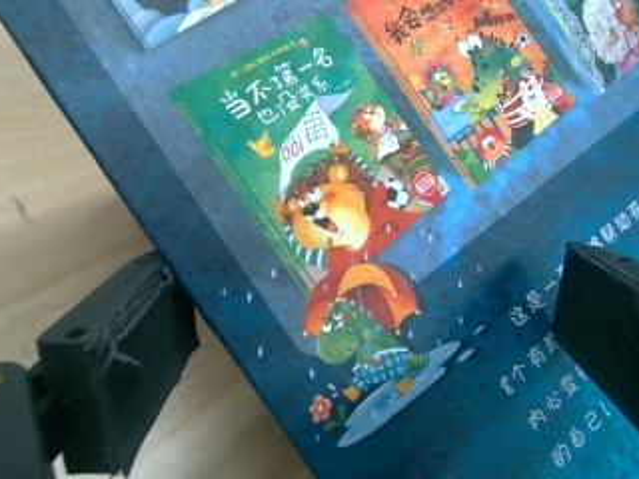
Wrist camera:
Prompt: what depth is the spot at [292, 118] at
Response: 91 millimetres

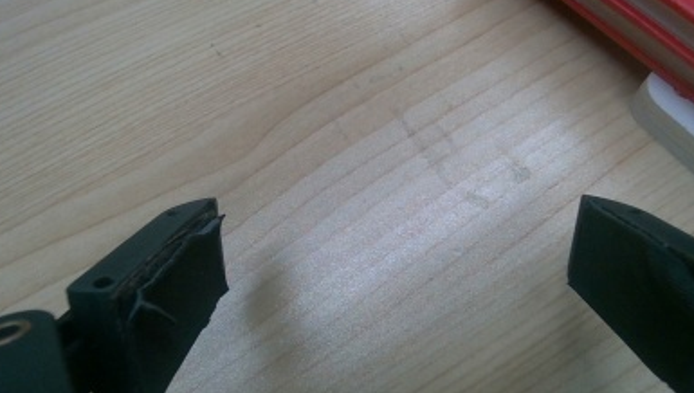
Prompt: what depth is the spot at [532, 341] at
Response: 102 millimetres

